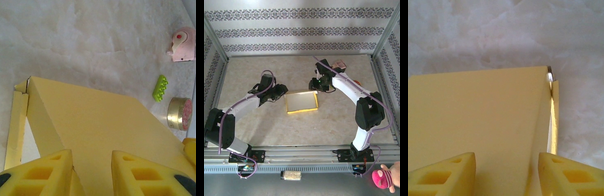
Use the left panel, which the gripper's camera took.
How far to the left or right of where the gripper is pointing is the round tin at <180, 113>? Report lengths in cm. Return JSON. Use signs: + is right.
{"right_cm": 24.3}

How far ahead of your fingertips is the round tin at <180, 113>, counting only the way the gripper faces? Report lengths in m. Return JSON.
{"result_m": 0.311}

